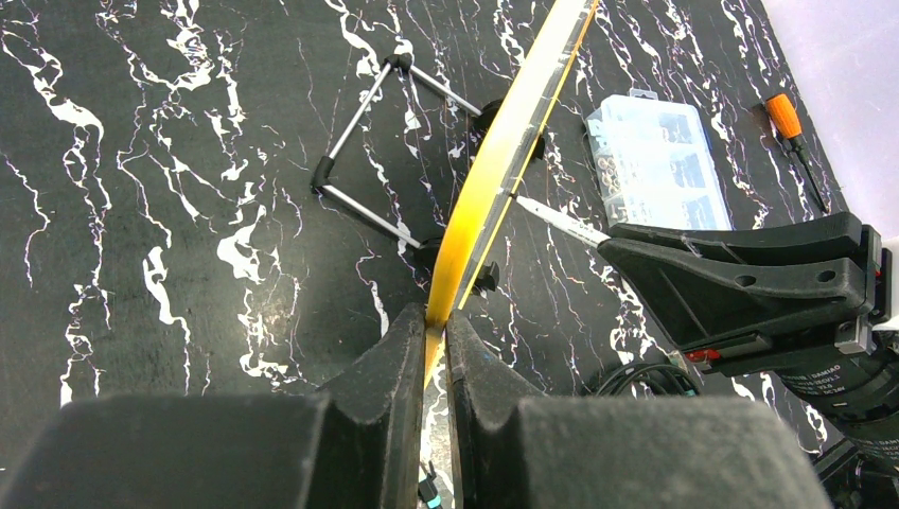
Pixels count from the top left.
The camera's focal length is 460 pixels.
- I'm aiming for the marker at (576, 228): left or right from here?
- Right, that's it.
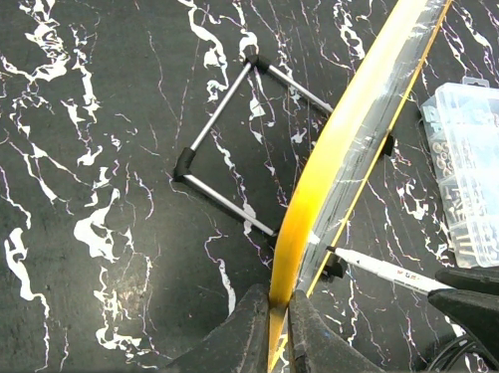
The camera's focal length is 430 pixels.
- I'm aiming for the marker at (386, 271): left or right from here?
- Right, that's it.
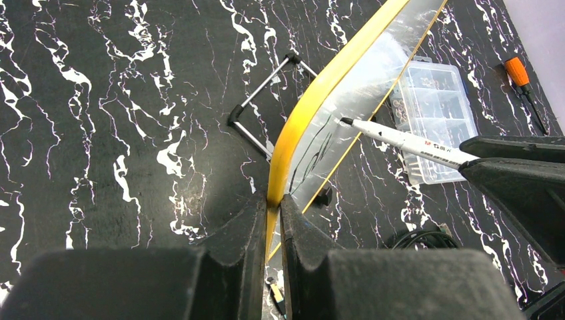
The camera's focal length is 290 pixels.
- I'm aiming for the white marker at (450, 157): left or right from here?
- Right, that's it.
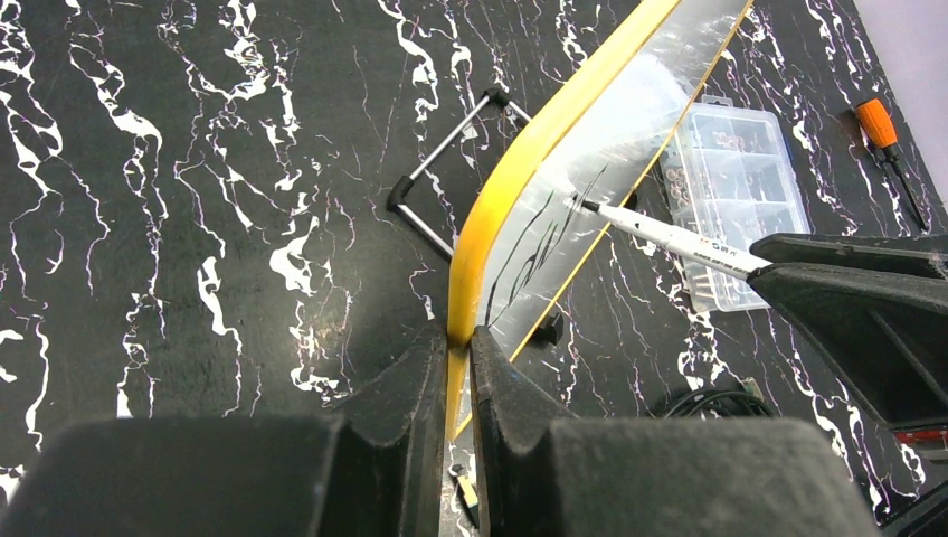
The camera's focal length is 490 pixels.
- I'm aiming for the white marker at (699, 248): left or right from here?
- Right, that's it.
